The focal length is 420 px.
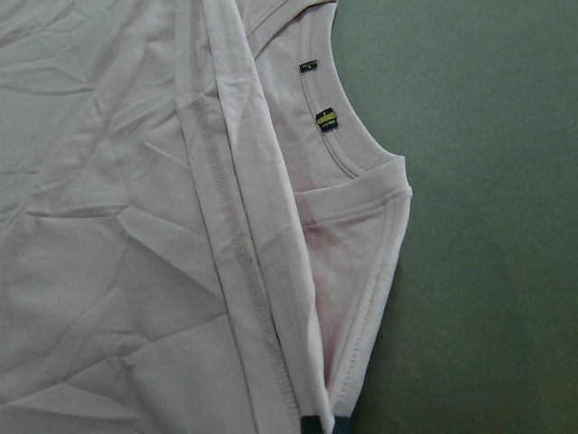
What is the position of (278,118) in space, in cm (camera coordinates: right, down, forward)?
(-0.8, -6.4, 27.4)

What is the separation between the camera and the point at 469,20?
279 mm

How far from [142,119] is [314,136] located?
124mm

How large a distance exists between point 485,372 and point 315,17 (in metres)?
0.253

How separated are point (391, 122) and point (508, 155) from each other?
0.070m

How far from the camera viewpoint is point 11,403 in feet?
0.765

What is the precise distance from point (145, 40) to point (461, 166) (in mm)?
251

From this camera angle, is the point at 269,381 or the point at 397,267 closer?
the point at 269,381

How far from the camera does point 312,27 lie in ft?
0.983

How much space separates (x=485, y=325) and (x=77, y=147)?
11.06 inches

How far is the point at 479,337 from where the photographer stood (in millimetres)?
207

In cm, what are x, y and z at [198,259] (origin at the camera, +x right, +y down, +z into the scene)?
(-5.4, 2.6, 24.6)

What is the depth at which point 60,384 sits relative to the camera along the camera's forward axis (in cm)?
23.3

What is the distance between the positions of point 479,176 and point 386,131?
60 millimetres

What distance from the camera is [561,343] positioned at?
20.0 centimetres

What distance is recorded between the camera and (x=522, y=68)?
10.18 inches

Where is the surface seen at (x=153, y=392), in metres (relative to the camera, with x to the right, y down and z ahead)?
(-0.073, 0.094, 0.222)

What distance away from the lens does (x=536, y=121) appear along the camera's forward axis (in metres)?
0.244

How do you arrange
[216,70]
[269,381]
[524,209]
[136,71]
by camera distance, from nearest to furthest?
[269,381], [524,209], [216,70], [136,71]

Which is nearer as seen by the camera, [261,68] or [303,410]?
[303,410]

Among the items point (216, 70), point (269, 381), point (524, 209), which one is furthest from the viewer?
point (216, 70)

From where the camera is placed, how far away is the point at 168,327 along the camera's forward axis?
0.769 feet

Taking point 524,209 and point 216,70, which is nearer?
point 524,209
